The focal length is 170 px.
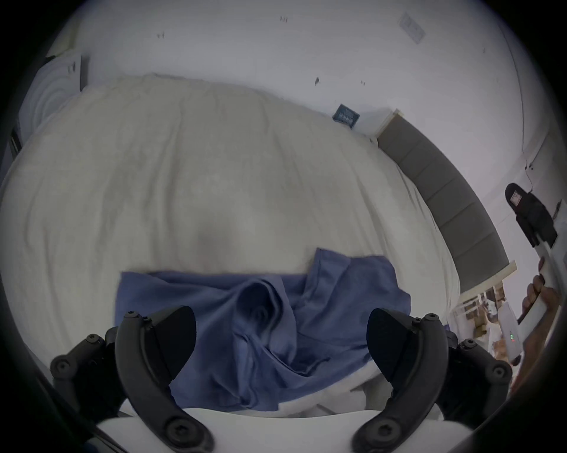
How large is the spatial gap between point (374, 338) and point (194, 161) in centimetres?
33.9

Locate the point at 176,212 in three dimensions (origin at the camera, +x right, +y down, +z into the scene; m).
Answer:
(-0.151, -0.021, 0.206)

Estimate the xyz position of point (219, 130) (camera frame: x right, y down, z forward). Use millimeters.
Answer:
(-153, -231, 338)

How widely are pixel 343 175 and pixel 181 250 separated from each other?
44.3 centimetres

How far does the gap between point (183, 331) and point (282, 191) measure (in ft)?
0.92

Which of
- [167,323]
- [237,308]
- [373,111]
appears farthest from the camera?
[373,111]

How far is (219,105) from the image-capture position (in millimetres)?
421

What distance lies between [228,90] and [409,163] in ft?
3.36

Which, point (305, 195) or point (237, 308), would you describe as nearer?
point (237, 308)

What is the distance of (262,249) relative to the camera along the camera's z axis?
23.8 cm

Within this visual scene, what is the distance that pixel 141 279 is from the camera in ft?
0.45

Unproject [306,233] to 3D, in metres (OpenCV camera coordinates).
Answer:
(0.038, 0.010, 0.288)

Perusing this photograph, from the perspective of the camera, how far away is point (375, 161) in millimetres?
689

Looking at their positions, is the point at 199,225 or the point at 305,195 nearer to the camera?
the point at 199,225

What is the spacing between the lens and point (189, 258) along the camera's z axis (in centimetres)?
18.6

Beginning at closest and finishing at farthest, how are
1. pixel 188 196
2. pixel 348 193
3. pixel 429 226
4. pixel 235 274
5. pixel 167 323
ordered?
pixel 167 323
pixel 235 274
pixel 188 196
pixel 348 193
pixel 429 226

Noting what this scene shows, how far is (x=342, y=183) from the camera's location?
0.43 metres

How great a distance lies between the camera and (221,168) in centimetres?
28.1

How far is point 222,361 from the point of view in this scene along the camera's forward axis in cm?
13.7

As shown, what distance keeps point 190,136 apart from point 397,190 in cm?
76.0

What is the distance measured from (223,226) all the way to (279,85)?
99.9 cm

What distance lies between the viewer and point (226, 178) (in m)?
0.27

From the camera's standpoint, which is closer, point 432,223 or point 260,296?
point 260,296
